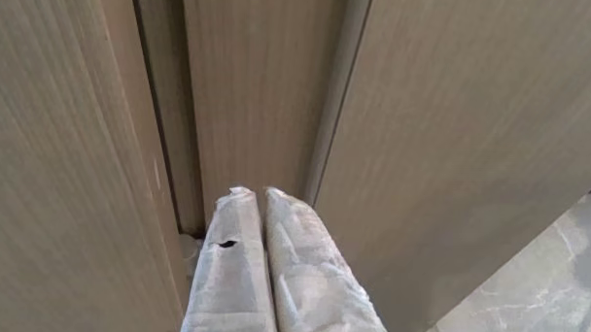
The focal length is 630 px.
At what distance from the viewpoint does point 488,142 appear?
1.099 ft

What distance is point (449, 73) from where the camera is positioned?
0.273m

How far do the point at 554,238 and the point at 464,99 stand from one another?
0.586 m

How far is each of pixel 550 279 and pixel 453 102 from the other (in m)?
0.567

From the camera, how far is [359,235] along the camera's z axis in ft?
1.345

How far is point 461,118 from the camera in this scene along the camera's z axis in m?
0.307

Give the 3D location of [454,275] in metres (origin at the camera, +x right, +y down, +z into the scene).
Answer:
(0.127, 0.090, 0.536)

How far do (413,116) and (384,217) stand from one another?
4.23 inches

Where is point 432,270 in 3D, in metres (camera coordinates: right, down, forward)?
(0.104, 0.083, 0.512)

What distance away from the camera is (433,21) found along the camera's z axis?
0.243 m

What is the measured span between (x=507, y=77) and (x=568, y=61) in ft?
0.076

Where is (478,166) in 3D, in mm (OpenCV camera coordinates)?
(94, 2, 355)

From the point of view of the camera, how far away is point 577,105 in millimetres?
319

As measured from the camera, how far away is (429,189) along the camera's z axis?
37.0cm

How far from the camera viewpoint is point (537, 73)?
288 mm

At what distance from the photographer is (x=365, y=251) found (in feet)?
1.441

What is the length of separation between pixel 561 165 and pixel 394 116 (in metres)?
0.135
